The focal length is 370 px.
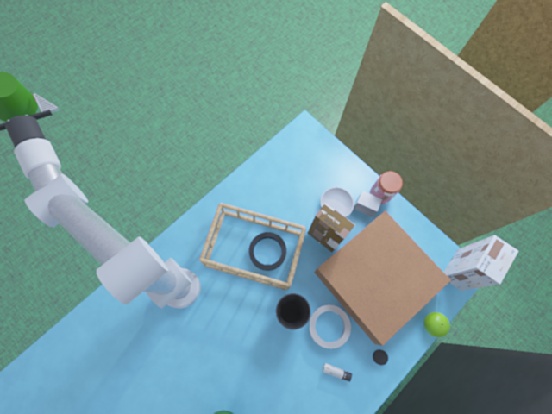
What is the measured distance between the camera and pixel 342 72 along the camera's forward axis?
2.198 m

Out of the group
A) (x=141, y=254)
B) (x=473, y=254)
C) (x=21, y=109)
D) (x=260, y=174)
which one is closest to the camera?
(x=141, y=254)

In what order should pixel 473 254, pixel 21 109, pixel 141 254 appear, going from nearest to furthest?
pixel 141 254
pixel 21 109
pixel 473 254

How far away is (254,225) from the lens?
1.027 metres

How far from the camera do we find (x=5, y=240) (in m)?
1.843

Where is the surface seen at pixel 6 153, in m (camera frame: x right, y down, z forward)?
(-1.460, -0.292, 1.986)

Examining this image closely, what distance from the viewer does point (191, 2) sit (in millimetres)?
2332

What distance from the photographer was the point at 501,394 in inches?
43.54

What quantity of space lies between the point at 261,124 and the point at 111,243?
1.567 metres

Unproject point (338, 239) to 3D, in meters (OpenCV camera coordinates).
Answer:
(0.150, 0.077, 0.878)

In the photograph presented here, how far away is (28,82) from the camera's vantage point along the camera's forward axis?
6.968ft

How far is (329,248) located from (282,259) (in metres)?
0.131

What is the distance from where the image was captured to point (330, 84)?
2.172m

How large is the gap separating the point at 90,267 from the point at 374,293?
1473 mm

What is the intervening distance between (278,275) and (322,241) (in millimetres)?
150

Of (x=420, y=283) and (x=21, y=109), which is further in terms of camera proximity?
(x=420, y=283)

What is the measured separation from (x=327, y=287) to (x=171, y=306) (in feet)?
1.330

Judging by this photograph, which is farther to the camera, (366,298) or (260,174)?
(260,174)

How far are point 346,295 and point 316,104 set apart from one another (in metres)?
1.468

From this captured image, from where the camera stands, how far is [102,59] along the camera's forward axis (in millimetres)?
2185

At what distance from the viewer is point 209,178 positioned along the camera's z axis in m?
1.970

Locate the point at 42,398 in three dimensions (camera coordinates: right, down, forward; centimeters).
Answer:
(-56.2, 46.2, 88.3)

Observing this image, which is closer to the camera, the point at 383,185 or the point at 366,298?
the point at 366,298
